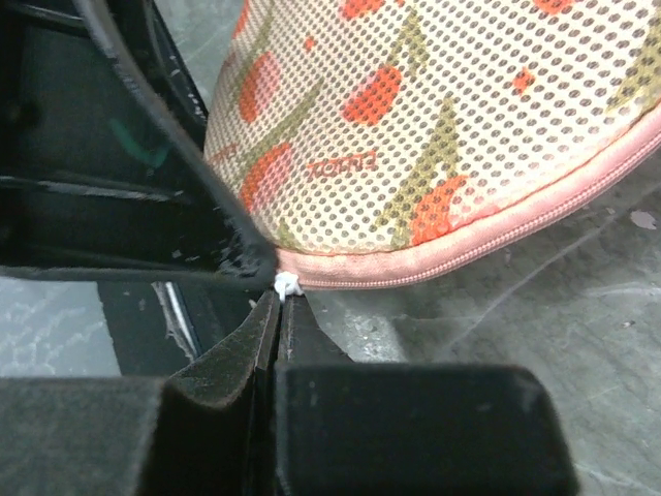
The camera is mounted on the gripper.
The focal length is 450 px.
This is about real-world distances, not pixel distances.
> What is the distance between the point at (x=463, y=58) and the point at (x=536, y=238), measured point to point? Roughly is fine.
The distance is about 3 inches.
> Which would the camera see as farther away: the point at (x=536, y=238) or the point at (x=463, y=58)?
Farther: the point at (x=536, y=238)
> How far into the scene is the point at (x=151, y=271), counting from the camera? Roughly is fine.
5 inches or so.
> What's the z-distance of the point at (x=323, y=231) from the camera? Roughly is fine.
5 inches, roughly.
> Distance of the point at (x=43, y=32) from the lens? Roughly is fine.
4 inches.
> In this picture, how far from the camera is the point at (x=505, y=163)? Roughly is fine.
4 inches from the camera.
